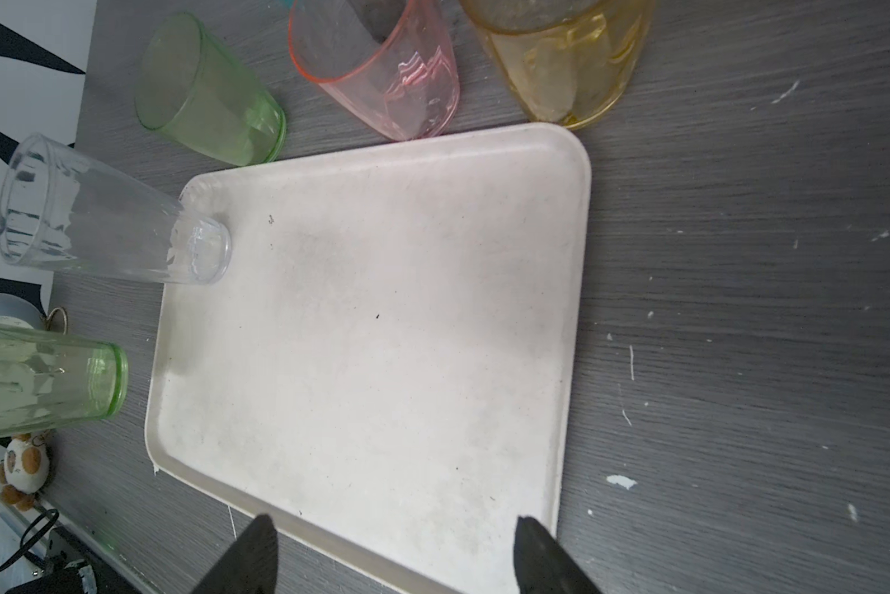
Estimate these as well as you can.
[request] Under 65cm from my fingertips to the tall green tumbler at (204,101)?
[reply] Yes.
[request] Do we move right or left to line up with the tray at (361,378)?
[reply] Left.
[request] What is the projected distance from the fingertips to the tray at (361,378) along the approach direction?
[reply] Roughly 0.161m.
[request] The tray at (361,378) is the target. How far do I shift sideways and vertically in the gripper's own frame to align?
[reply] Left 0.032m, then down 0.068m.
